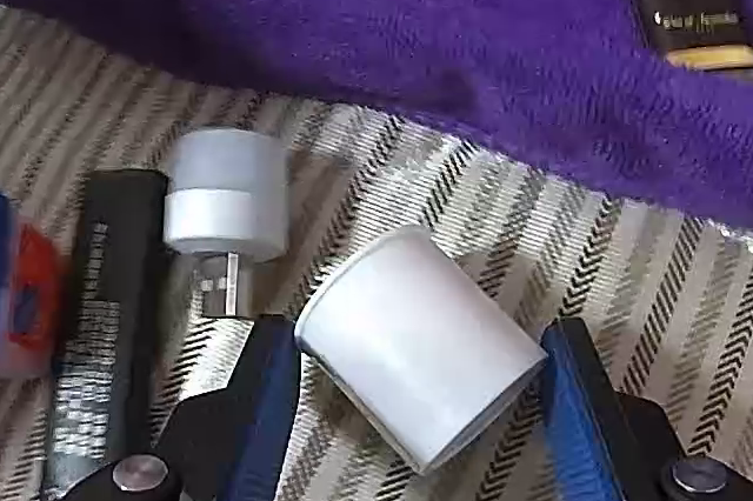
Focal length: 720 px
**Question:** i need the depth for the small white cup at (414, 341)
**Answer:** 0.104 m.

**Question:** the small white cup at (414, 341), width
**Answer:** 0.033 m.

